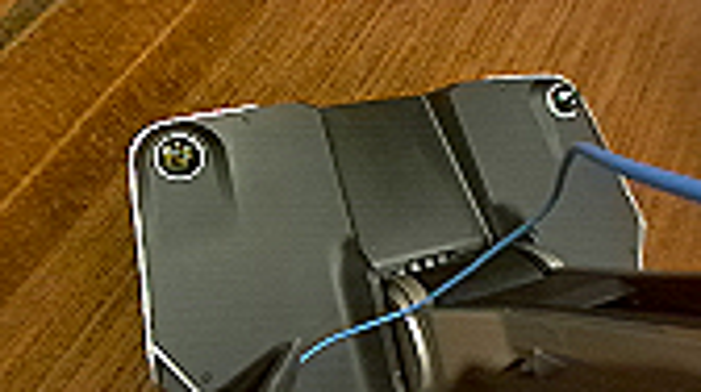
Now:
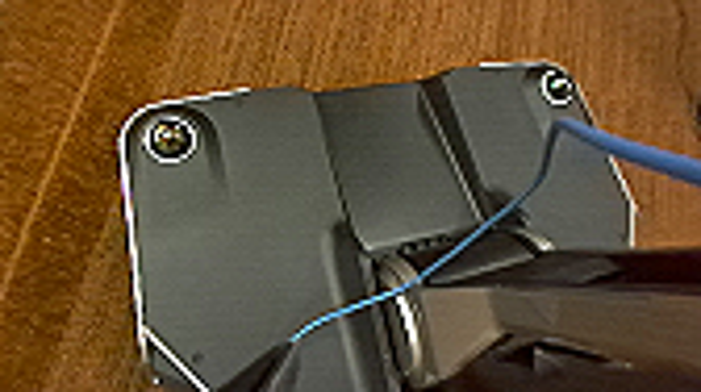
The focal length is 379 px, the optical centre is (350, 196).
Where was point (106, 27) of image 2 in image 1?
out of view
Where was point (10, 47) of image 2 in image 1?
out of view
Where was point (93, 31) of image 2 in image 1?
out of view
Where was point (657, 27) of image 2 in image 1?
out of view
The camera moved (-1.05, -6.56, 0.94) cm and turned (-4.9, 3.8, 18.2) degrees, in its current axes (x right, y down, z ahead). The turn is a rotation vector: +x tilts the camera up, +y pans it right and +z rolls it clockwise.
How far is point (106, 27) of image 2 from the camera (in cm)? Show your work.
Same point in image 1: out of view, so can't triangulate
Depth ≈ 70.5 cm
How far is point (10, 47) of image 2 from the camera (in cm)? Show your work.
Same point in image 1: out of view, so can't triangulate
Depth ≈ 66.0 cm
